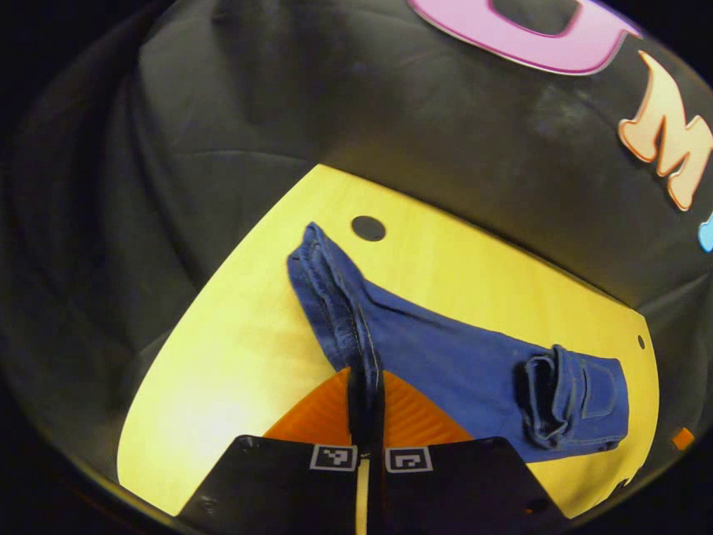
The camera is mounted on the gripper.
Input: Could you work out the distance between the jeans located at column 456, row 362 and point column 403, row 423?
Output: It comes to 0.18 metres.
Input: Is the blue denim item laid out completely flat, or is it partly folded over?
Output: Partly folded over
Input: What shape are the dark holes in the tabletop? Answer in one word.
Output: Round
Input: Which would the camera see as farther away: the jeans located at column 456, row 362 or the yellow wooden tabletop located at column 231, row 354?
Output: Looks like the jeans.
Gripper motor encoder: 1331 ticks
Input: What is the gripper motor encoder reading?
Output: 1331 ticks
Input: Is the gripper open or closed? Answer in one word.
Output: Closed
